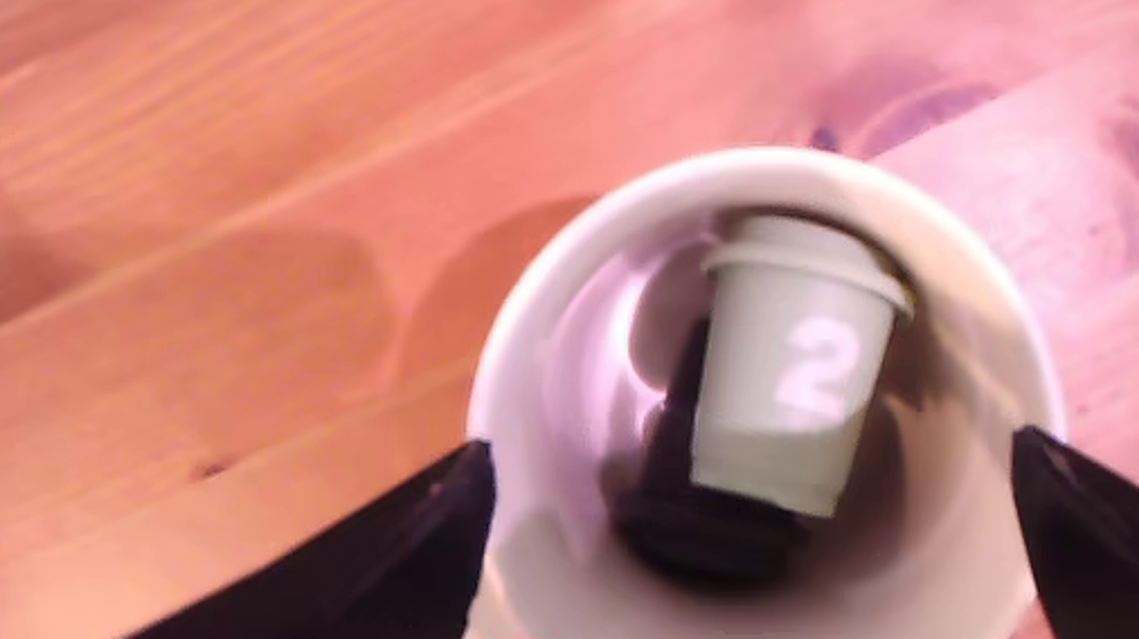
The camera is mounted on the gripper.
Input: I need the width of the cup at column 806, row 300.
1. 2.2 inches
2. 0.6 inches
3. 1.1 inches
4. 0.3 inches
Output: 3
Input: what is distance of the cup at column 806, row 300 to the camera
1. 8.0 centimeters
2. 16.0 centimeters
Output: 2
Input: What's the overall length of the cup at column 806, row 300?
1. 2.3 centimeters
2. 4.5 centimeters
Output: 2
